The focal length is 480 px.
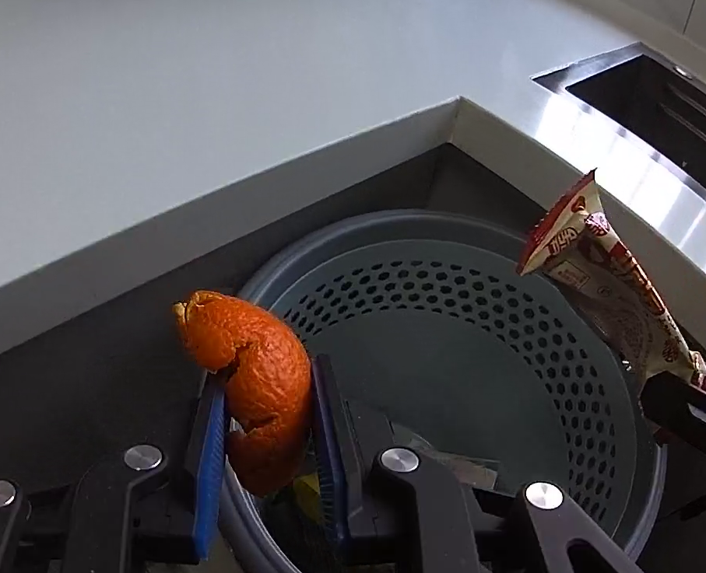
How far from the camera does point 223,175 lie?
201 mm

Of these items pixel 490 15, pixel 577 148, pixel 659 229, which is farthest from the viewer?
pixel 490 15

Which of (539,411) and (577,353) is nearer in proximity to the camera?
(577,353)

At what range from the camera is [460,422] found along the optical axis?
0.42 metres

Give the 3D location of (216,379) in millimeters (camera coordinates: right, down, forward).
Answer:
(-30, 21, 101)

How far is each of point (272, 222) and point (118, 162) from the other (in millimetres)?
87

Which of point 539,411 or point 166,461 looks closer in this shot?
point 166,461

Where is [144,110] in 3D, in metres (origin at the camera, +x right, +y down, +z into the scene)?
(-0.111, -0.096, 0.228)

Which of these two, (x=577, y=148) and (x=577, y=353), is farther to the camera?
(x=577, y=353)

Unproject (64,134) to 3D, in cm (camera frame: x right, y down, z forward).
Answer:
(-14.8, -7.9, 20.6)

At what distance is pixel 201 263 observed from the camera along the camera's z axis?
0.768 feet

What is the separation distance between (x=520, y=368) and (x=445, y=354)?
0.214 ft

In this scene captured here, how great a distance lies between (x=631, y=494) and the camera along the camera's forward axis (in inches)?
8.72

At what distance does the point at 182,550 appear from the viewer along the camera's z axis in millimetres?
62

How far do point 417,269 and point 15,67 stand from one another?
329mm

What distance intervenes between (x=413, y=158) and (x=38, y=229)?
0.808ft

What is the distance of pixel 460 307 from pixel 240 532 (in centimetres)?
24.0

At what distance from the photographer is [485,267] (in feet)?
1.08

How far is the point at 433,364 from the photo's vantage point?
1.312 ft

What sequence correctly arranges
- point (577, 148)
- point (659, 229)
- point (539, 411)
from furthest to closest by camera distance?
point (539, 411), point (577, 148), point (659, 229)

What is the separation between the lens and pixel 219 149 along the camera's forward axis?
0.21m

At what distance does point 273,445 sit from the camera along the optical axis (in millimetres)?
98

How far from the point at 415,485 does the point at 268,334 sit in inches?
2.03
